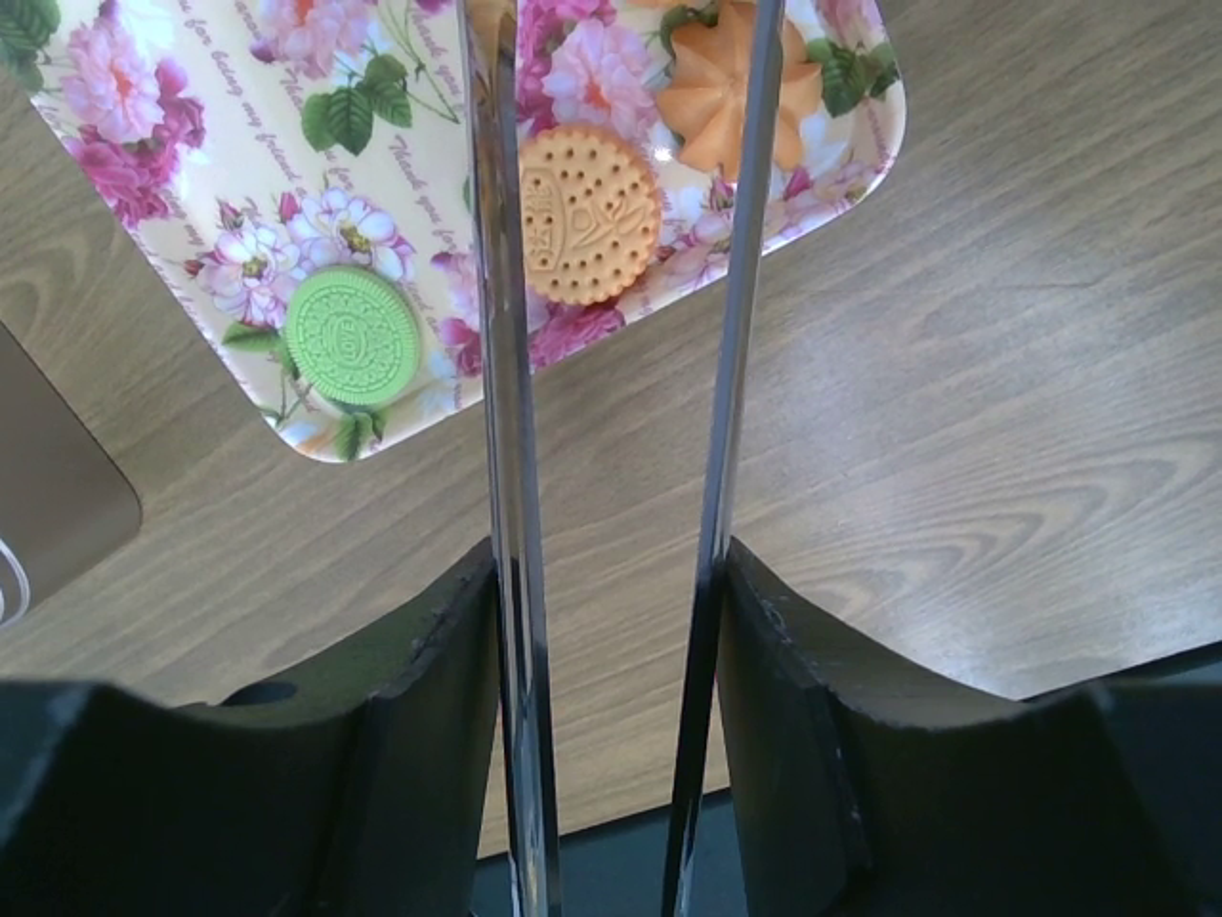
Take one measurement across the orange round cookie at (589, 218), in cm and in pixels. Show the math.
Actual span ~ 4.7 cm
Endpoints: (589, 127), (589, 304)
Span in pixels = 304 - 127 = 177 px
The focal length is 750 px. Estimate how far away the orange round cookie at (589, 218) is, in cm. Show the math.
Distance from the camera = focal length * actual span / span in pixels = 750 * 4.7 / 177 = 19.9 cm
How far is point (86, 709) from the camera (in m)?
0.037
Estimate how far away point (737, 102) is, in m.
0.187
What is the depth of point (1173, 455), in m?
0.225
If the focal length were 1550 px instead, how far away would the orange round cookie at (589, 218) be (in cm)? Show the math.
Distance from the camera = focal length * actual span / span in pixels = 1550 * 4.7 / 177 = 41.2 cm
